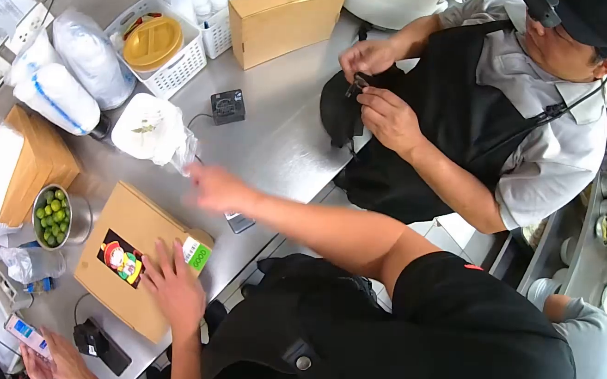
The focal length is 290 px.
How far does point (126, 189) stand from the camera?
52.9 cm

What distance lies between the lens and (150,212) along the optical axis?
544 millimetres

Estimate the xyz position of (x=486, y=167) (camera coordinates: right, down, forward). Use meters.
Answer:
(0.359, -0.048, 0.474)

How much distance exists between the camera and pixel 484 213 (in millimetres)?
473

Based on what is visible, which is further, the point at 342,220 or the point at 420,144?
the point at 420,144

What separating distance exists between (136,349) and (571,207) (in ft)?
7.704

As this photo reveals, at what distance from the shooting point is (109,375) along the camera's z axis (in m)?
0.499

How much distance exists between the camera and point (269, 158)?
2.280 ft

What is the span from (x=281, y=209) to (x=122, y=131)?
472 mm

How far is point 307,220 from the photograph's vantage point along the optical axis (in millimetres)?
406

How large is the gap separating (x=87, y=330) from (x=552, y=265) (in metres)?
2.166

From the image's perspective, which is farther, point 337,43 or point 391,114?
point 337,43

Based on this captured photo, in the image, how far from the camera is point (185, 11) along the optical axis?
60.2 centimetres

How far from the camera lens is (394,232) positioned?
0.380 meters

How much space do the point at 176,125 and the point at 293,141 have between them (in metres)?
0.287

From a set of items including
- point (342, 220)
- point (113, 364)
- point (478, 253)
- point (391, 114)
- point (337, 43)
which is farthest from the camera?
point (478, 253)

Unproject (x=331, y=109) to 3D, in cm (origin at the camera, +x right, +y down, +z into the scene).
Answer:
(6.9, -19.9, 68.3)

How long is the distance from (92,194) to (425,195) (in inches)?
40.35

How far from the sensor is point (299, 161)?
682 millimetres

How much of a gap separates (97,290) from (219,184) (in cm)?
40.6

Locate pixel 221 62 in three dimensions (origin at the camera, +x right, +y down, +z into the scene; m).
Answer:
(-0.232, -0.361, 0.723)

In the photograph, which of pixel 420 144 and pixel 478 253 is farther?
pixel 478 253

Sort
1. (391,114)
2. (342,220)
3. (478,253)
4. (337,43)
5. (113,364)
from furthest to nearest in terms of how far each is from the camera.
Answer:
(478,253) > (337,43) > (113,364) > (391,114) > (342,220)
